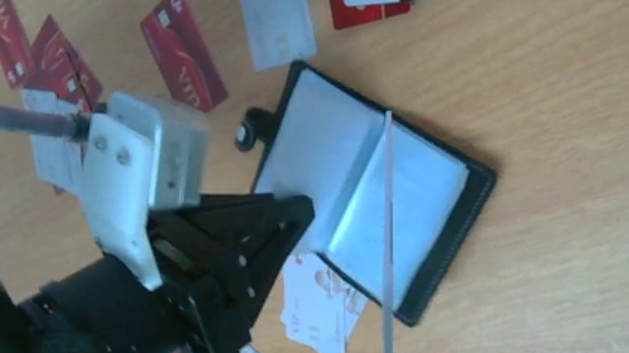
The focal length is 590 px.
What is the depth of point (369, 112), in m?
0.345
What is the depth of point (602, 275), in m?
0.317
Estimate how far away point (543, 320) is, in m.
0.342
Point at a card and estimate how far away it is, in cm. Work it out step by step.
Position in the image: (171, 32)
Opposite edges: (158, 4), (207, 111)
Apparent size = sqrt((207 - 158)**2 + (111 - 4)**2) = 118 px
Actual size ~ 8.6 cm
Distance from the camera = focal length * actual size / apparent size = 590 * 8.6 / 118 = 43.0 cm
